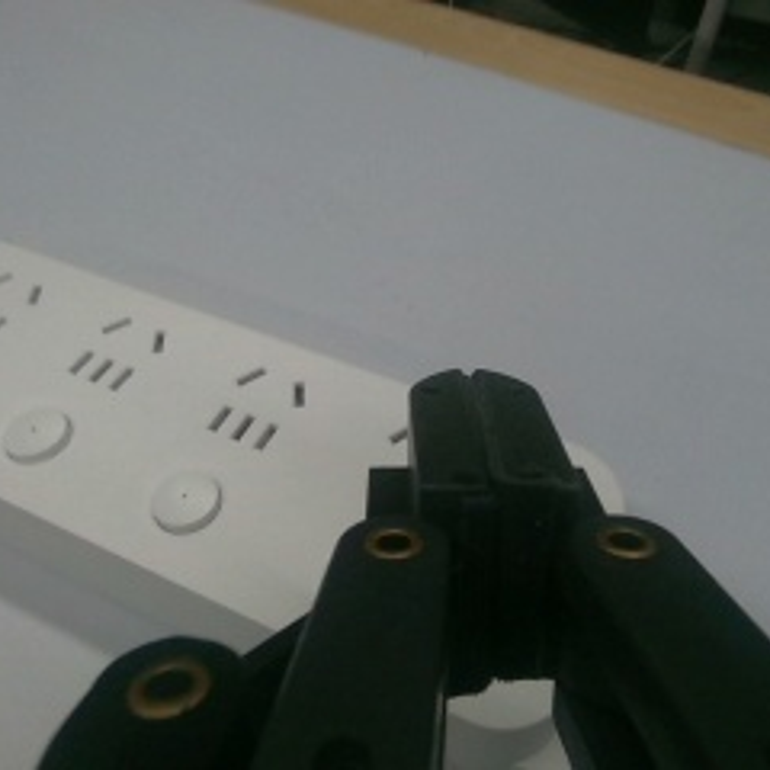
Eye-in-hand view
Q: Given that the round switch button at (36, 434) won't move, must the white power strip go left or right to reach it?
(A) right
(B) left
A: B
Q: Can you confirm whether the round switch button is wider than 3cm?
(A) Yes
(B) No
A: B
